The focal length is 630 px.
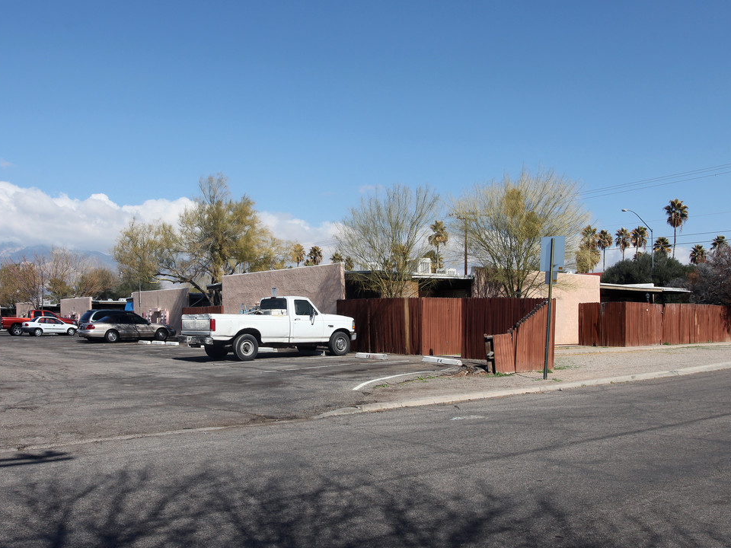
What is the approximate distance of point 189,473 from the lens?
20.5ft

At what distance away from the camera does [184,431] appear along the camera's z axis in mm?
8700

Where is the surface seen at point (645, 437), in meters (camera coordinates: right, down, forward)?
(3.52, 2.06, 8.06)

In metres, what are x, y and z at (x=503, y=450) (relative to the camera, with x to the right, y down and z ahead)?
(1.57, 2.00, 7.24)

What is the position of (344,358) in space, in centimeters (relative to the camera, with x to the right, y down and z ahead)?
(-68, 274, 2043)

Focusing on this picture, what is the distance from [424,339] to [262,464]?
14782 mm

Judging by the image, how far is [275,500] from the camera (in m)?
5.39

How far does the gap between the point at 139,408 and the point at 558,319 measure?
71.6ft

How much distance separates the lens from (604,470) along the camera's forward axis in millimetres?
6398

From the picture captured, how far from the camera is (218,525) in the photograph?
4.77 metres

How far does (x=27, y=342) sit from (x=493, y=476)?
33040mm

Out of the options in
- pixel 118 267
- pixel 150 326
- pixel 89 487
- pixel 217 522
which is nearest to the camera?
pixel 217 522

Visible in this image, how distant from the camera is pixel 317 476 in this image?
6161 millimetres

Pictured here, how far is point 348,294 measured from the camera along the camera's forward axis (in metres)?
28.5

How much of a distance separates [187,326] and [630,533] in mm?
16439

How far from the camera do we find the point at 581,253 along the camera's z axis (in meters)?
28.1

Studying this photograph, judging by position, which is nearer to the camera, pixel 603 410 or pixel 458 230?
pixel 603 410

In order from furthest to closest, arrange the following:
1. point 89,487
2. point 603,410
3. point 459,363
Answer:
point 459,363, point 603,410, point 89,487

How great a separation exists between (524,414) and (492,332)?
401 inches

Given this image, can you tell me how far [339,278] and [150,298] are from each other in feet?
79.1

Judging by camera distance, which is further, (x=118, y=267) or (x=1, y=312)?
(x=1, y=312)

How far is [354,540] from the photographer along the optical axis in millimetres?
4523

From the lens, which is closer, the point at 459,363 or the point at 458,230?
the point at 459,363
